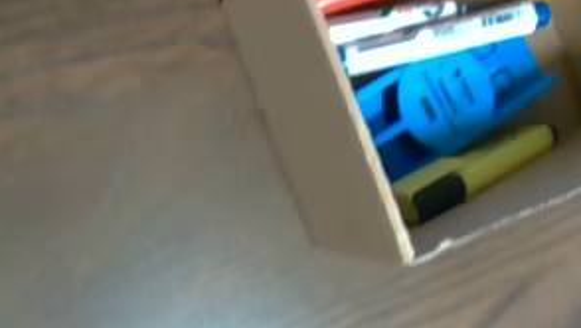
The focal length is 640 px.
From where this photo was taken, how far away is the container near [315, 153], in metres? About 0.278m
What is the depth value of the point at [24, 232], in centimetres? About 28.9cm
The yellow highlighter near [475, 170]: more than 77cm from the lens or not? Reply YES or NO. NO
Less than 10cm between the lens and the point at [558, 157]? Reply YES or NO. NO
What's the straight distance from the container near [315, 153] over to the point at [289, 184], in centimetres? About 5.3cm
